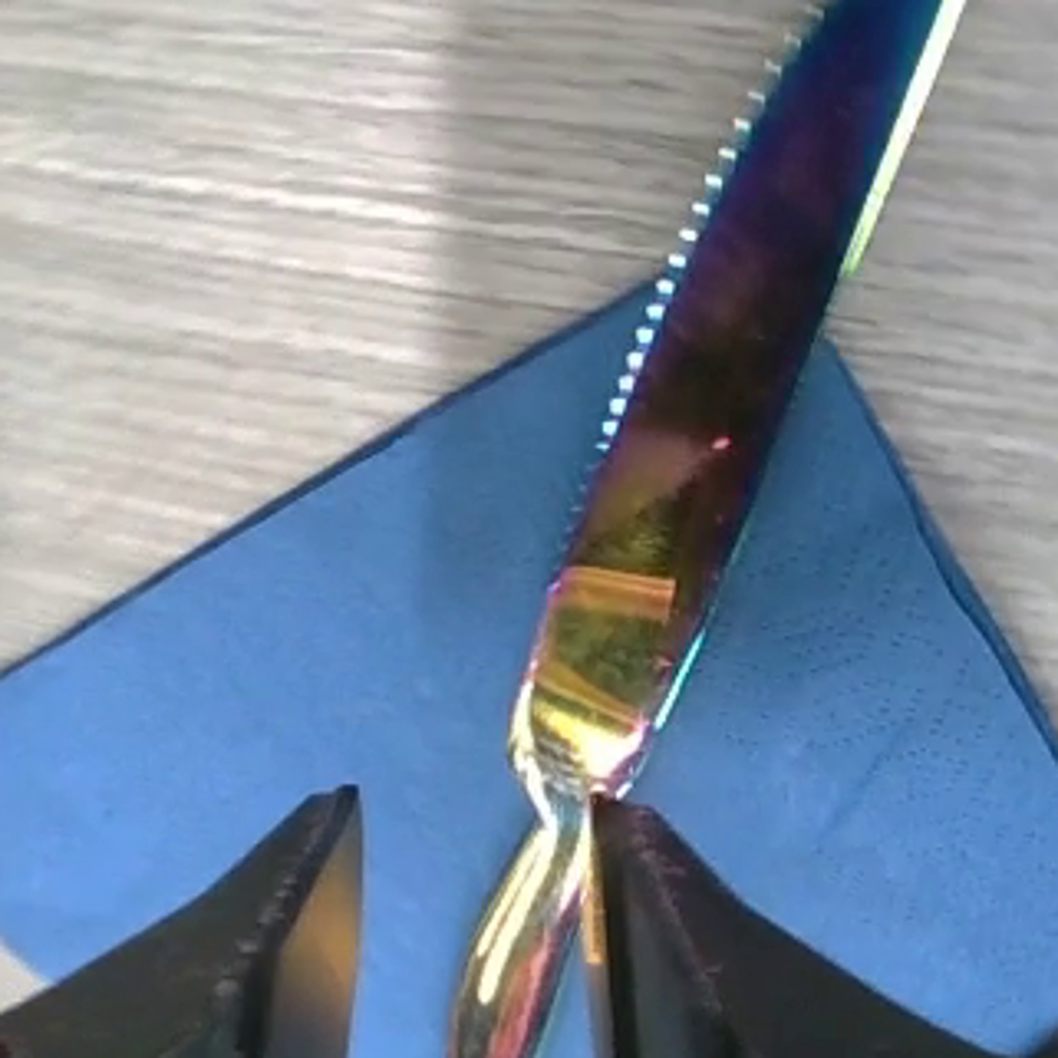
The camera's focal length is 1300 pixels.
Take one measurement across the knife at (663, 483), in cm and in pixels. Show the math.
Physical size ≈ 1.8 cm
Endpoints: (596, 456), (746, 517)
Apparent size = √((746 − 596)² + (517 − 456)²) = 162 px
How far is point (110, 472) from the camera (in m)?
0.18
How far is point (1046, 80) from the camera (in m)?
0.12
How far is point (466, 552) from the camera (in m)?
0.17
